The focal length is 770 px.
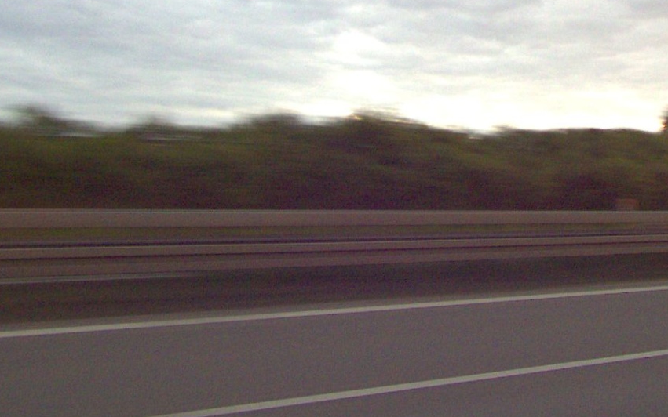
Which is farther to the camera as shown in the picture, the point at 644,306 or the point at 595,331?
the point at 644,306

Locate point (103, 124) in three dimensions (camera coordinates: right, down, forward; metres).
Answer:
(-11.81, -4.20, 41.06)

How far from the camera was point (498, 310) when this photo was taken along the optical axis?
9.97m

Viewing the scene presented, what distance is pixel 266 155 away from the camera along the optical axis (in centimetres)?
4262

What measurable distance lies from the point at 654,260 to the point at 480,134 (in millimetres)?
42853

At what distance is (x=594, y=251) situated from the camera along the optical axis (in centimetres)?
1299

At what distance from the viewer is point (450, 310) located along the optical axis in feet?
32.2

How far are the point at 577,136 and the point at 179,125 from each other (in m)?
30.8

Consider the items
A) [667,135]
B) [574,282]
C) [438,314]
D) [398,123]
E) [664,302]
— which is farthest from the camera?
[667,135]

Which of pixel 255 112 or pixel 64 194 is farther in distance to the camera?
pixel 255 112

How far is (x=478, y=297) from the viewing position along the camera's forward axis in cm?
1099

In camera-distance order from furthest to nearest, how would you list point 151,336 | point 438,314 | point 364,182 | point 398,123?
point 398,123 → point 364,182 → point 438,314 → point 151,336

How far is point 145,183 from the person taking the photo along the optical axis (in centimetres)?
3618

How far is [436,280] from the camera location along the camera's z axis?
1266cm

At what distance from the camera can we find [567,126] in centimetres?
5994

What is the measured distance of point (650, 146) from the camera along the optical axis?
60.2 m

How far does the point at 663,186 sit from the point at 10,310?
50.7 meters

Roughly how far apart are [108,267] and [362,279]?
4203 mm

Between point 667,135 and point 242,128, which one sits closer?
point 242,128

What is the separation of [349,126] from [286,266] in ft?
124

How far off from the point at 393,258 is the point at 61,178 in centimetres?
2755

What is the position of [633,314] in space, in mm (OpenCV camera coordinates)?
(3818, 1303, 9575)

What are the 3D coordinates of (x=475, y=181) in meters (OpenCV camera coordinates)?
(8.67, -1.59, 46.51)
